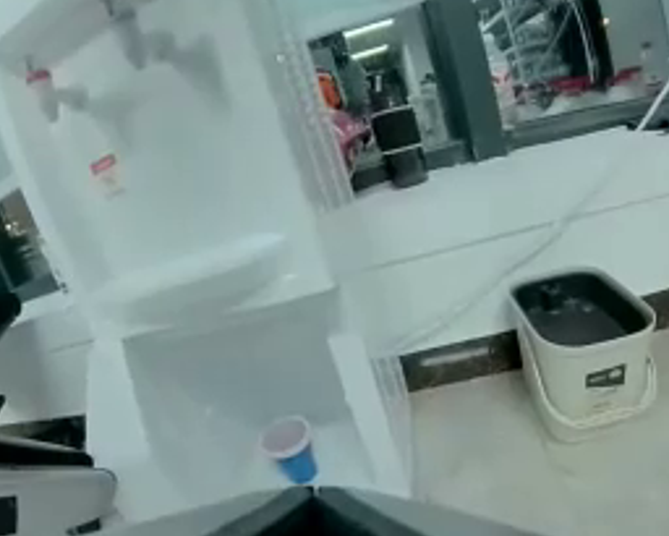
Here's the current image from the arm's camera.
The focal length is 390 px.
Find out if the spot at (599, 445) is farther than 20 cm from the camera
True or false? True.
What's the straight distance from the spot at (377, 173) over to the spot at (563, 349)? About 57.8 cm.
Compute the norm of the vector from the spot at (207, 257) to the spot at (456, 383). About 57.6 cm.
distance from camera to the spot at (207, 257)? About 35.5 cm.
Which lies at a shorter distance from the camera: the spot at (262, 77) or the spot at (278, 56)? The spot at (262, 77).
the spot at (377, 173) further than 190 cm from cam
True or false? False.
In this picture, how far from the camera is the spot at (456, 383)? About 74.0 cm.
